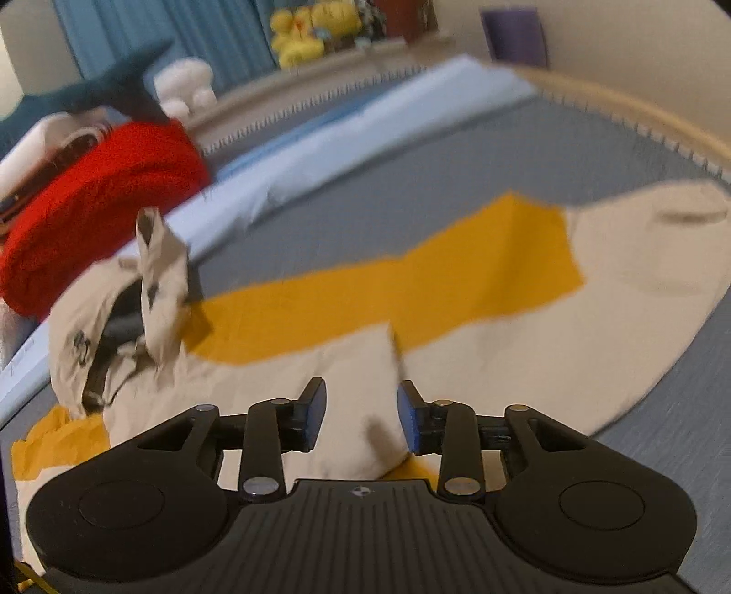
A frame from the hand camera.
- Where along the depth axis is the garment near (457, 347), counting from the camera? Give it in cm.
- ~24.3 cm.
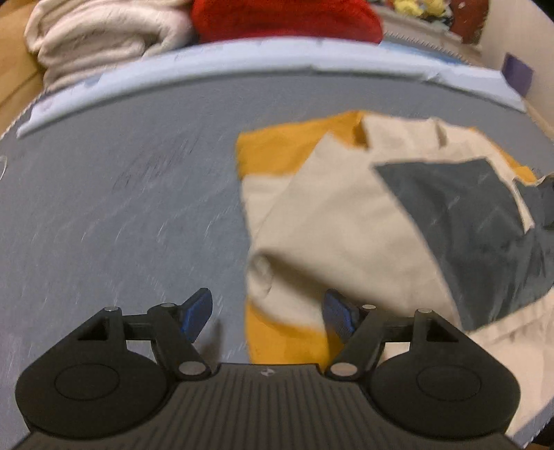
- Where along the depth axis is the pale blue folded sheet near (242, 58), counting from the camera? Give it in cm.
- ~50.9 cm.
